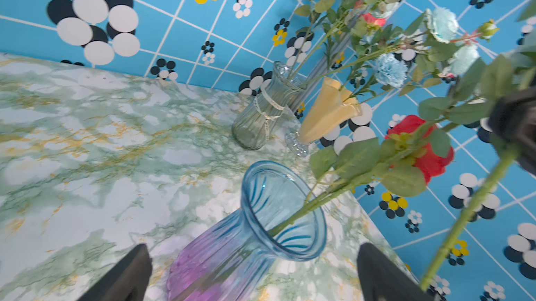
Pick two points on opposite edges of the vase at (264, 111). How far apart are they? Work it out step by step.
Real span: about 21.3 cm
Opposite edges: (241, 146), (288, 78)
Span in the image = sqrt((288 - 241)^2 + (146 - 78)^2) = 83 px
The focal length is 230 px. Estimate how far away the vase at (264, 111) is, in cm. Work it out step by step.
Depth = focal length * real span / span in the image = 230 * 21.3 / 83 = 59.0 cm
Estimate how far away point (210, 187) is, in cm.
48.4
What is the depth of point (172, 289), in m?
0.300
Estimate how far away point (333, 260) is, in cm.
53.6
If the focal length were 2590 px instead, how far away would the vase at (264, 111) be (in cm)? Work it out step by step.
Depth = focal length * real span / span in the image = 2590 * 21.3 / 83 = 664.7 cm
